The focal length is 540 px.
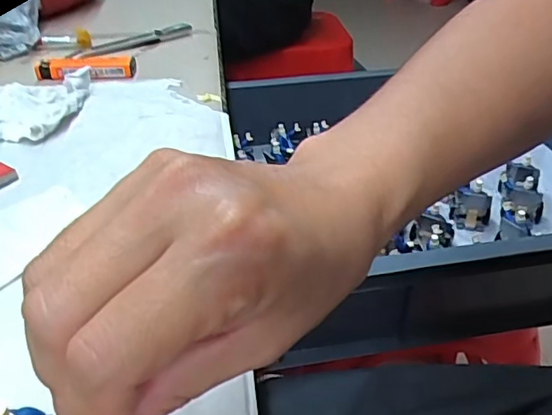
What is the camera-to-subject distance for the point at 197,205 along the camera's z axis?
0.409 feet

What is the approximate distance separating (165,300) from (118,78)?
0.37 metres

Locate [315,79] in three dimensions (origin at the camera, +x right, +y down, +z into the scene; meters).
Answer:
(0.057, -0.183, 0.772)

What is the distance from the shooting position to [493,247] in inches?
18.31

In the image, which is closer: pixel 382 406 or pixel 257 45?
pixel 382 406

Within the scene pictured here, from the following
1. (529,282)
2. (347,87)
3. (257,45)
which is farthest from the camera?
(257,45)

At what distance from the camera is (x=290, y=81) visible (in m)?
0.76

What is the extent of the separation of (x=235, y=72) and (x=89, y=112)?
871 mm

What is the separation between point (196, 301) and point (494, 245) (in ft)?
1.33

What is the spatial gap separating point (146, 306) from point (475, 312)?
20.08 inches

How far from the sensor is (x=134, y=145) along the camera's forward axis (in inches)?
14.22

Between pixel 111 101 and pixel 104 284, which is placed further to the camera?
pixel 111 101

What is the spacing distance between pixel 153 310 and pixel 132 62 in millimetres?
378

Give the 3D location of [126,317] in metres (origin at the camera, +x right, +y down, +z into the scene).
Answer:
(-0.031, 0.023, 0.113)

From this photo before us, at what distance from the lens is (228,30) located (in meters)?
1.12

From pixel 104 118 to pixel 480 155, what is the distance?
270 millimetres

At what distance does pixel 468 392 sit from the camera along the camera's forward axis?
1.044 feet

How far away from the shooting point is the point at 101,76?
17.78 inches

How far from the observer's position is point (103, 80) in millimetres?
446

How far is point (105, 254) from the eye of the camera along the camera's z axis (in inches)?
4.86

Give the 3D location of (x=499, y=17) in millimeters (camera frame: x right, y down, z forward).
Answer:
(106, -90, 257)

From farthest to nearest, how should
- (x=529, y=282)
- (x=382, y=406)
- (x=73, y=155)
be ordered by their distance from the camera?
(x=529, y=282), (x=73, y=155), (x=382, y=406)

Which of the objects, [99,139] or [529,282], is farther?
[529,282]
